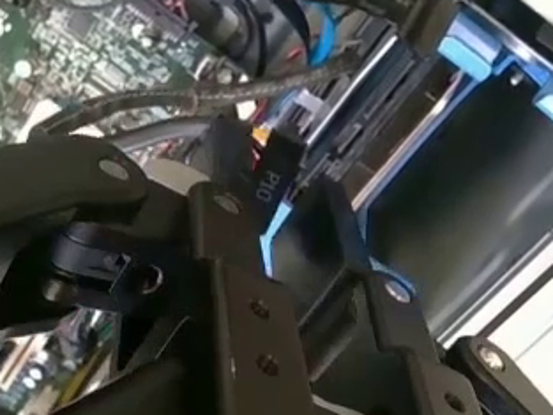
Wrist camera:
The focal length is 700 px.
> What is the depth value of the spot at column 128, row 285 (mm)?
~110 millimetres
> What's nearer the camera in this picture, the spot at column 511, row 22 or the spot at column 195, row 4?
The spot at column 511, row 22
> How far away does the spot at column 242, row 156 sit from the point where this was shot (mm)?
~142 millimetres
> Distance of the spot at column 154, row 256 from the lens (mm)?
~107 millimetres
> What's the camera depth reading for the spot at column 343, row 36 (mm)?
~233 millimetres
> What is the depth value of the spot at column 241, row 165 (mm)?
~140 millimetres
